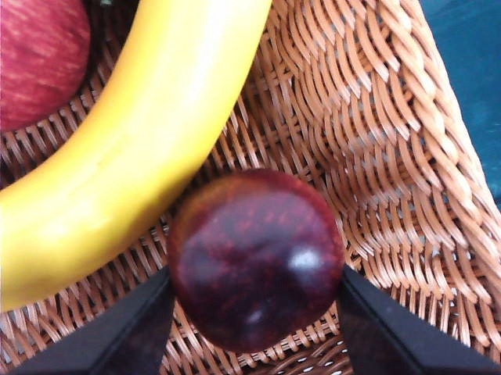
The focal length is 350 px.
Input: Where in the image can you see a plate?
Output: I can't spot any plate.
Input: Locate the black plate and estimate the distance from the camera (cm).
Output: This image doesn't seem to have a black plate in it.
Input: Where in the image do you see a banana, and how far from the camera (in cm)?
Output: [133, 141], 11.2 centimetres
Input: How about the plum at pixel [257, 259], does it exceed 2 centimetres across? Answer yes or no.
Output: yes
